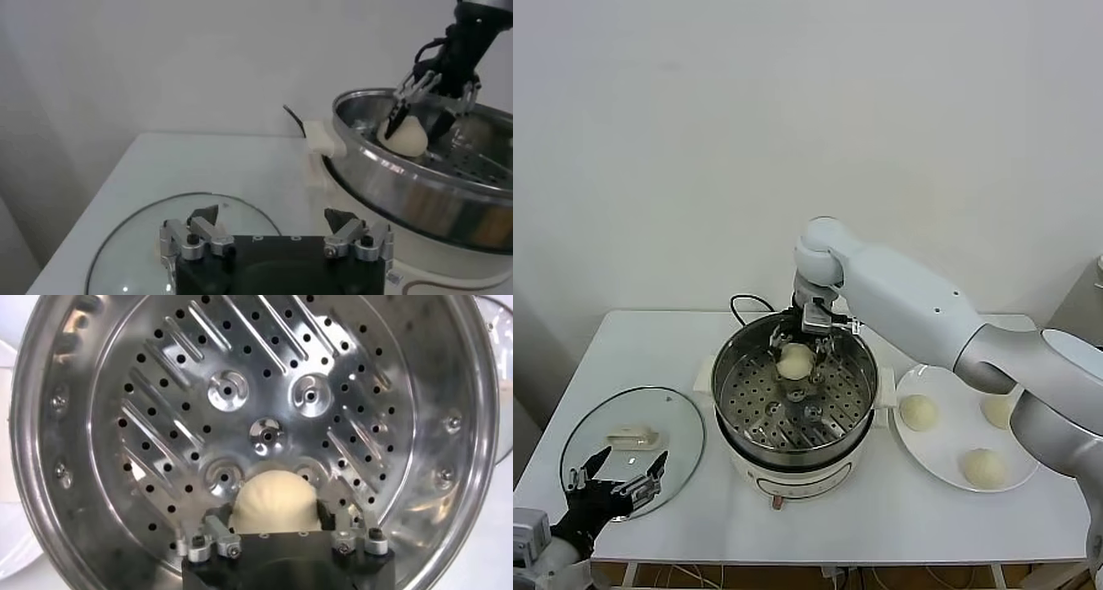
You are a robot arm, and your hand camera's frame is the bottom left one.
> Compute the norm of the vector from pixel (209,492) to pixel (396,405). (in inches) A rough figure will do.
The distance from pixel (209,492) to pixel (396,405) is 7 in.
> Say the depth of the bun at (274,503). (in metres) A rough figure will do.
The bun at (274,503) has a depth from the camera of 0.22 m.
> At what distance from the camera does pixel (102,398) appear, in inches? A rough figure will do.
Pixel (102,398) lies at roughly 8 in from the camera.
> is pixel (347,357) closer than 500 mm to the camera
Yes.
